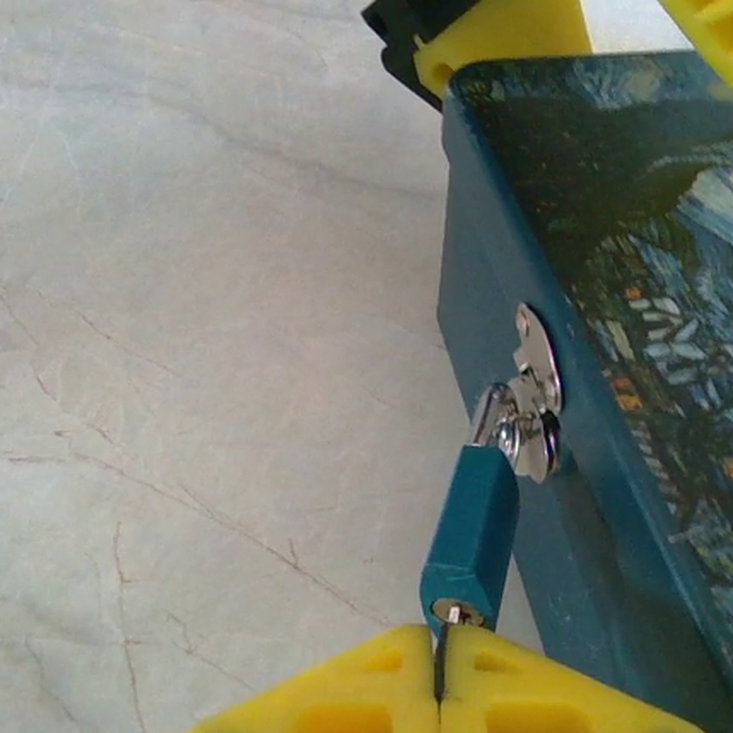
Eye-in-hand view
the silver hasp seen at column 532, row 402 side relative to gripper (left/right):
right
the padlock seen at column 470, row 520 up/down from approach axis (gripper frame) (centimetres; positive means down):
-1.4
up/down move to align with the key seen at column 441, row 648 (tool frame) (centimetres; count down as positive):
-1.0
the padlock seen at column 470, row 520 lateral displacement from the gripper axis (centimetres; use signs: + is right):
0.5
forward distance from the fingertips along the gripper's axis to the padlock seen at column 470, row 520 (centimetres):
1.5
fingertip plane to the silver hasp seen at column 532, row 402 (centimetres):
4.6
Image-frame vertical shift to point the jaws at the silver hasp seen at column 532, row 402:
up
